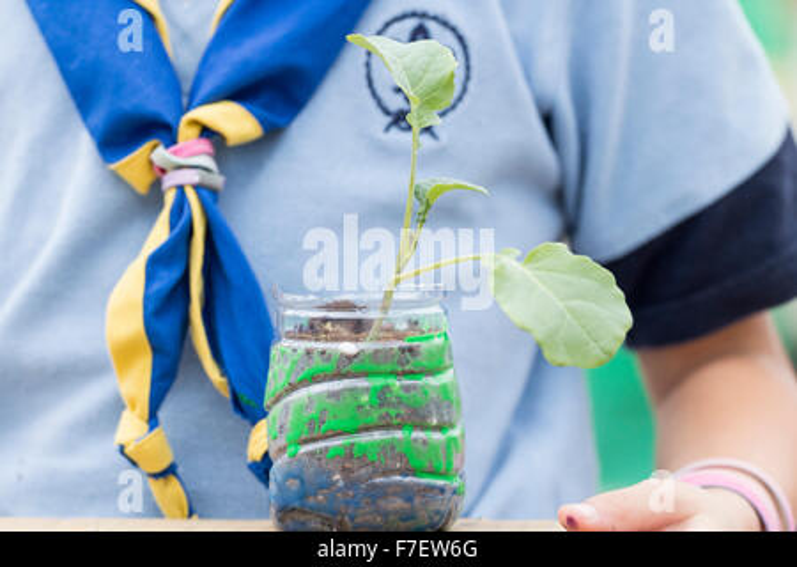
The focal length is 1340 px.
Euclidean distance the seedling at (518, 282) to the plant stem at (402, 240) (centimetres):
5.9
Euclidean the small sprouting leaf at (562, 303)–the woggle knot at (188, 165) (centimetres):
25.2
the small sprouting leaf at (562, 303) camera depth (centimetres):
46.8
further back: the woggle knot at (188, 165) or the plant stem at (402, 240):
woggle knot
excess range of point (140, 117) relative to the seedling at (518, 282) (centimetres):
19.3
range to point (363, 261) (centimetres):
72.6
